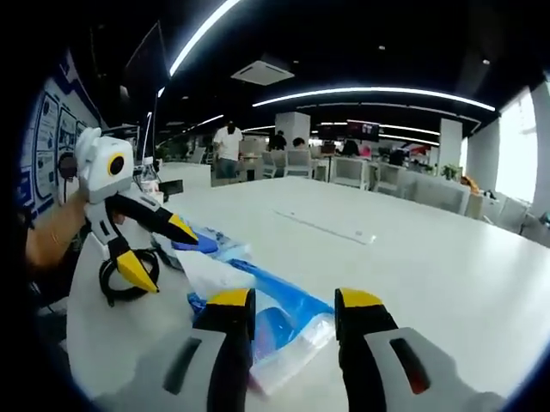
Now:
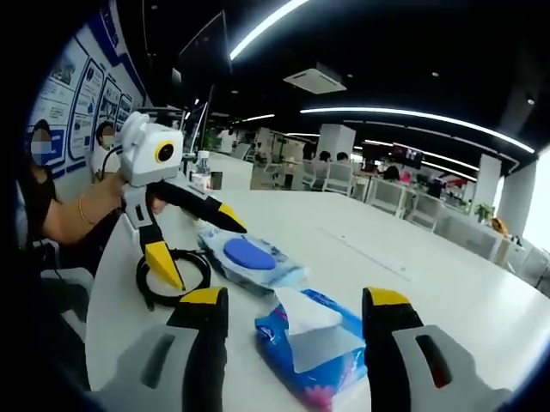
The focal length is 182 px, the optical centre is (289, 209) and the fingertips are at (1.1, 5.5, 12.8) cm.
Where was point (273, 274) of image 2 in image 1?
[214, 255]
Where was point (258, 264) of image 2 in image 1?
[201, 249]
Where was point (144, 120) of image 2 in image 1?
[96, 135]
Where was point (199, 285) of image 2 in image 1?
[153, 277]
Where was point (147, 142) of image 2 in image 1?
[99, 156]
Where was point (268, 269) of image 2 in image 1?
[211, 252]
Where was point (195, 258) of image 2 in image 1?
[148, 255]
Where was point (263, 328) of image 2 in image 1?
[194, 303]
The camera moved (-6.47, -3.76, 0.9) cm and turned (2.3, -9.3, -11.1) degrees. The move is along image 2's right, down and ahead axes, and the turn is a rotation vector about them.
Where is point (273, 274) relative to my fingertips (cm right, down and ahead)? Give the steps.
In image 1: (214, 255)
Lens distortion: too large to triangulate
Depth by eye ≈ 27.9 cm
Right of the camera ≈ -2.5 cm
Down from the camera ≈ 10.5 cm
Offset = (right, down, depth) − fingertips = (-2.5, 10.5, 27.9) − (1.1, 5.5, 12.8) = (-3.6, 5.0, 15.1) cm
Between the fingers? no
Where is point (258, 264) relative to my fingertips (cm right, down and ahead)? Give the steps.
In image 1: (201, 249)
Lens distortion: too large to triangulate
Depth by eye ≈ 29.4 cm
Right of the camera ≈ -5.2 cm
Down from the camera ≈ 9.3 cm
Offset = (right, down, depth) − fingertips = (-5.2, 9.3, 29.4) − (1.1, 5.5, 12.8) = (-6.3, 3.8, 16.6) cm
Between the fingers? no
